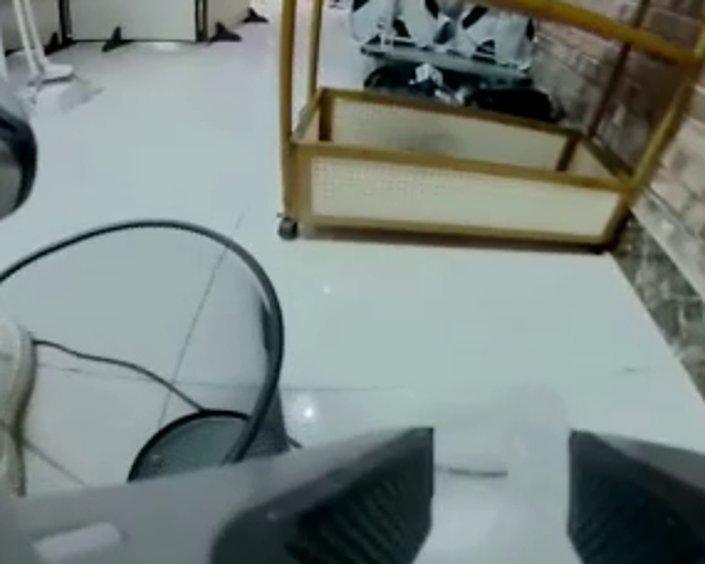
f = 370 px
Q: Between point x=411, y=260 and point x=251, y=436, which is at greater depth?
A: point x=411, y=260
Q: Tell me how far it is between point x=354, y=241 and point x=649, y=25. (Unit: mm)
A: 800
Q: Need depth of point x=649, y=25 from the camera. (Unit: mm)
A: 531
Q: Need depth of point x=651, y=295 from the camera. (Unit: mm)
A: 554
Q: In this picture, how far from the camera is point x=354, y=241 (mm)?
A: 701
